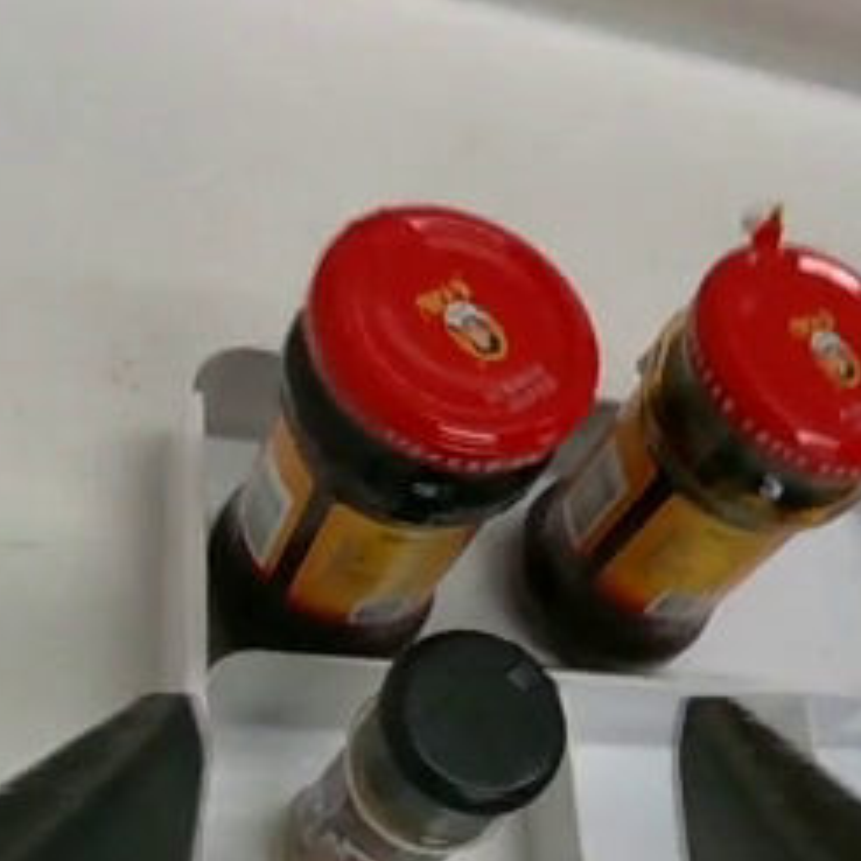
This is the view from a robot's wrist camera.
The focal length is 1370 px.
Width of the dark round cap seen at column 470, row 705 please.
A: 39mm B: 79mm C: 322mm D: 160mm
A

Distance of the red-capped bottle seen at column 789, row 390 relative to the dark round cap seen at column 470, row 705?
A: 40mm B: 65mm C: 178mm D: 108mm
D

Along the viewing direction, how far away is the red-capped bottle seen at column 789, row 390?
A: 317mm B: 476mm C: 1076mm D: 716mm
A

